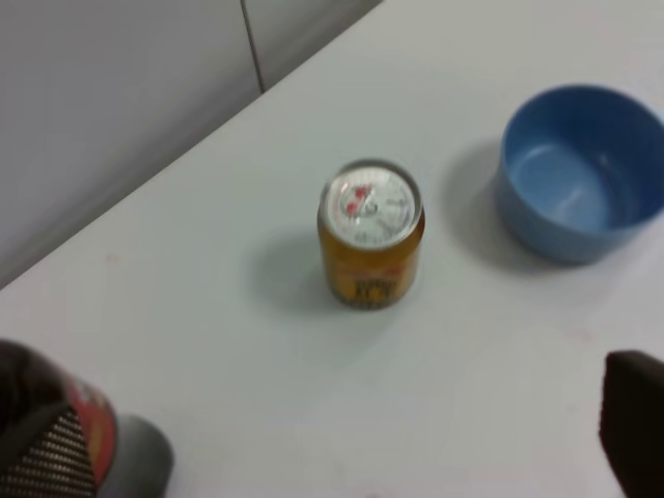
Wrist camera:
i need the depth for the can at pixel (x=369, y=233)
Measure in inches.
~14.0 in

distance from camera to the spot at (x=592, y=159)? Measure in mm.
~461 mm

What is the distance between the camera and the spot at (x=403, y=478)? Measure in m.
~0.380 m

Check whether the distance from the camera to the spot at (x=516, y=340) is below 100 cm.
Yes

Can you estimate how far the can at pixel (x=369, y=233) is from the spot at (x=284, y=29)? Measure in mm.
~277 mm

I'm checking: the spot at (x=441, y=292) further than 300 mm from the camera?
Yes

